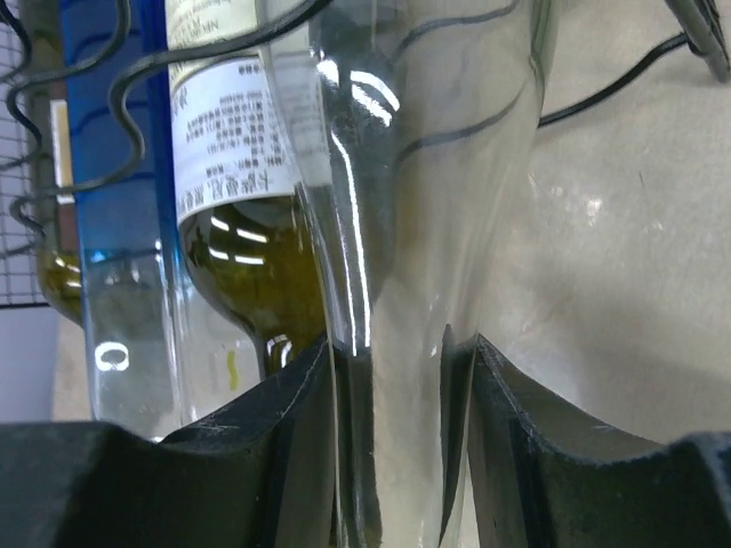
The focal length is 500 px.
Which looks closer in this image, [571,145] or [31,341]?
[571,145]

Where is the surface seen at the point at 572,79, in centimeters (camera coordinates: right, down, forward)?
(6.9, -6.5, 16.0)

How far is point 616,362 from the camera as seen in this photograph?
0.500ft

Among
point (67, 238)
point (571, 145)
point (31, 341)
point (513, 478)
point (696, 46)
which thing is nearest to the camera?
point (513, 478)

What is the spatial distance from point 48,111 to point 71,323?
0.923 feet

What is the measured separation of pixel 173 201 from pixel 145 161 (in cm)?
2.4

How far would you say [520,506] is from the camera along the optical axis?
7.3 centimetres

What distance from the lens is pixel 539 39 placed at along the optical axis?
167mm

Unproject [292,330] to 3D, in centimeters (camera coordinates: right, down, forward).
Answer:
(-2.4, 1.9, 17.0)

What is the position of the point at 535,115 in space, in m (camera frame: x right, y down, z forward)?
(0.060, -0.056, 0.171)

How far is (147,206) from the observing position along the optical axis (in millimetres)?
228

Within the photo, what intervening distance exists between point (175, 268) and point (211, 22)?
0.10m

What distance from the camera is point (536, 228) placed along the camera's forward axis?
0.562ft

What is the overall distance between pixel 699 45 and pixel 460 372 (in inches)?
4.49

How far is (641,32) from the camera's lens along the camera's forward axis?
0.14 meters

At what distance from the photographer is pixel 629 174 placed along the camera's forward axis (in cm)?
14.9

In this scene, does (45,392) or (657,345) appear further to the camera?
(45,392)

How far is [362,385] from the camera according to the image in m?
0.12

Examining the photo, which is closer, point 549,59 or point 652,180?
point 652,180

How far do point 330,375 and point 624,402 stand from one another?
0.10m

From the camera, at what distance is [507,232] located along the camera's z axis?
179 mm

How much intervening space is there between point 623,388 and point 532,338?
0.03 m

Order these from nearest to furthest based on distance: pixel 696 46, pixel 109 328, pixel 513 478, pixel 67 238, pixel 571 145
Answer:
pixel 513 478, pixel 696 46, pixel 571 145, pixel 109 328, pixel 67 238
